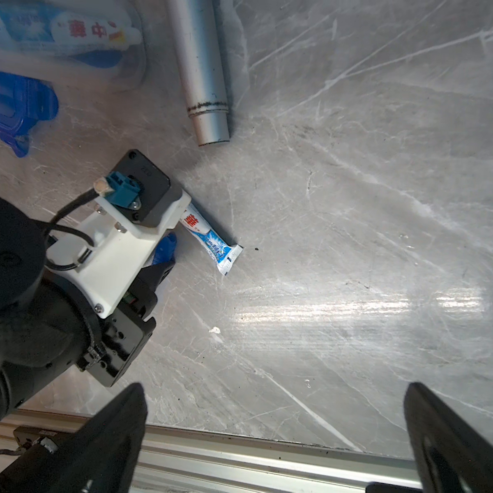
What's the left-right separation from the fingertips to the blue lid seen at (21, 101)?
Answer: Left: 26.1 cm
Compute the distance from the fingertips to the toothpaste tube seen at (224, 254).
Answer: 16.2 cm
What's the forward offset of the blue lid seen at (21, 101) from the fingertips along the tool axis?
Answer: 24.7 cm
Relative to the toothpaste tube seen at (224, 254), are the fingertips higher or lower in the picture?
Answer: Lower
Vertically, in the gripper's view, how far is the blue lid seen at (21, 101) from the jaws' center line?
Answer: Up: 8.0 cm
